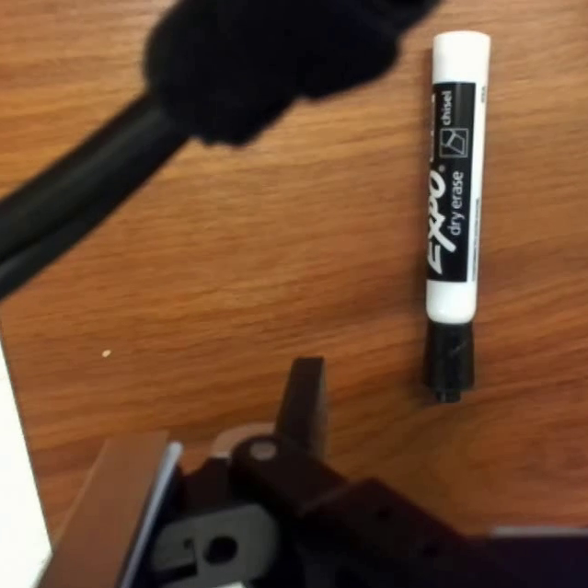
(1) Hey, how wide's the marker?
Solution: 1.7 centimeters
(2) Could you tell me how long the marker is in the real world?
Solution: 12.1 centimeters
